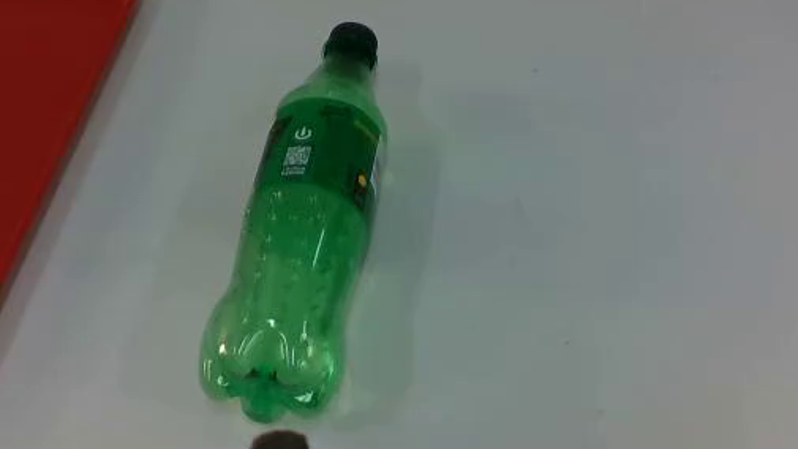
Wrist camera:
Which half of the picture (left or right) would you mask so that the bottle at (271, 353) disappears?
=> left
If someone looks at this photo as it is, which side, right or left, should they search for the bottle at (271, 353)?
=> left
